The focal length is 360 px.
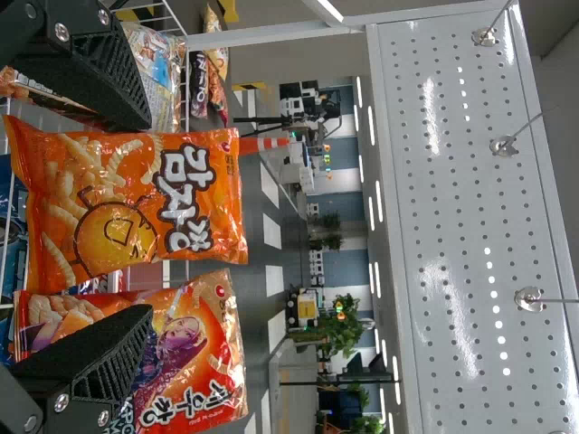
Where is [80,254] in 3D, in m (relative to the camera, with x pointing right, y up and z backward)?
(-0.201, -0.038, -0.334)

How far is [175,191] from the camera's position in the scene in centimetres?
37.6

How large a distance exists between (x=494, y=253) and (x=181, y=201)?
1.156 ft

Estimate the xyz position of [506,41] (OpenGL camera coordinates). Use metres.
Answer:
(0.267, 0.219, -0.444)

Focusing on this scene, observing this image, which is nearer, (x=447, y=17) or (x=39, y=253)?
(x=39, y=253)

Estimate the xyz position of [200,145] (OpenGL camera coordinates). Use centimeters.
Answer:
(-10.6, 8.0, -40.5)

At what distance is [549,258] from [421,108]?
224mm

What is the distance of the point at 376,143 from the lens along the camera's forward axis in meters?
0.442

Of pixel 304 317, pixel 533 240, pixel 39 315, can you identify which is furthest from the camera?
pixel 304 317

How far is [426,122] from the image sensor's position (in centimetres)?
43.1

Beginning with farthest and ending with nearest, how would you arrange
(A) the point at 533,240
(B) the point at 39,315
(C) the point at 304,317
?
(C) the point at 304,317 → (A) the point at 533,240 → (B) the point at 39,315

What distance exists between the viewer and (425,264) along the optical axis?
1.338 ft

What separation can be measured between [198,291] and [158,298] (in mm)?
43

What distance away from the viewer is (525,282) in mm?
393

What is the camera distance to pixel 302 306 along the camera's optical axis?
726.5cm

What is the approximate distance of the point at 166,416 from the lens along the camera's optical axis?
0.350 metres

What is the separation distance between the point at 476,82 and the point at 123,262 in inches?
17.81

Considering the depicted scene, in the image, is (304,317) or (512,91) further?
(304,317)

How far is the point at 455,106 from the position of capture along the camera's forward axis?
431 mm

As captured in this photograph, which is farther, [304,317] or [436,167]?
[304,317]

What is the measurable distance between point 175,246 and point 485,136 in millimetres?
376

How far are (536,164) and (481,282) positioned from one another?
0.155 metres

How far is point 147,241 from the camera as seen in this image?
1.185 ft
